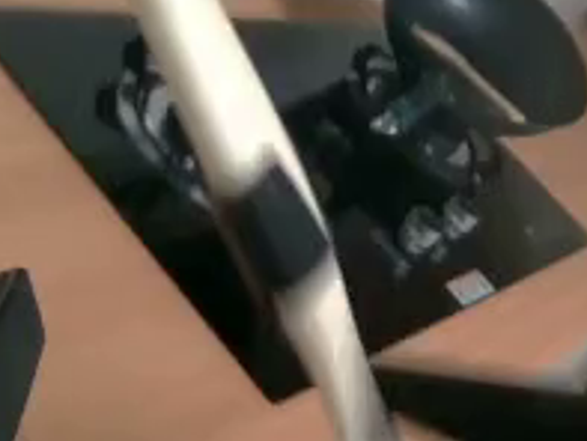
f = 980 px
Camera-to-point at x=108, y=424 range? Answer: 60.8 centimeters
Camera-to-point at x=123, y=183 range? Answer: 75.5 centimeters
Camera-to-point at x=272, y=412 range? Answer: 70.5 centimeters
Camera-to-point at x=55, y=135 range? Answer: 75.4 centimeters
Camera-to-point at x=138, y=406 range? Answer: 63.3 centimeters
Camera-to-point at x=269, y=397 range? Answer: 70.7 centimeters
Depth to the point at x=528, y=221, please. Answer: 107.1 centimeters
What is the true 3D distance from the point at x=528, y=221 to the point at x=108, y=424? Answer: 61.1 centimeters
